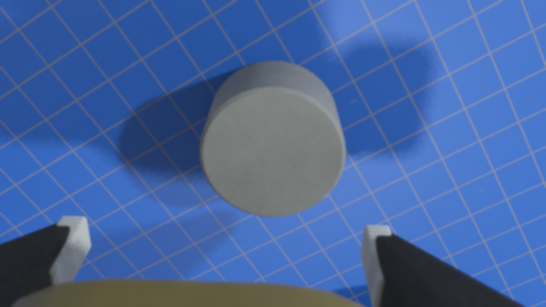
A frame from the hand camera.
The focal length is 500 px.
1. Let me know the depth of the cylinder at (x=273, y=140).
Approx. 13.1 centimeters
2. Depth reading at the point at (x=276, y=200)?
Approx. 13.9 centimeters
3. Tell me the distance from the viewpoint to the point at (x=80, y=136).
Approx. 15.8 centimeters
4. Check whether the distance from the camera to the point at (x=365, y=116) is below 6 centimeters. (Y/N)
N
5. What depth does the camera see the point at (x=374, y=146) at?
Approx. 15.8 centimeters
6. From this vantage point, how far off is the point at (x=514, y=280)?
Approx. 18.1 centimeters
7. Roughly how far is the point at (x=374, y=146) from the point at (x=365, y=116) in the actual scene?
Approx. 1.1 centimeters
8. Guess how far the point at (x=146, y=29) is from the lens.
Approx. 14.2 centimeters
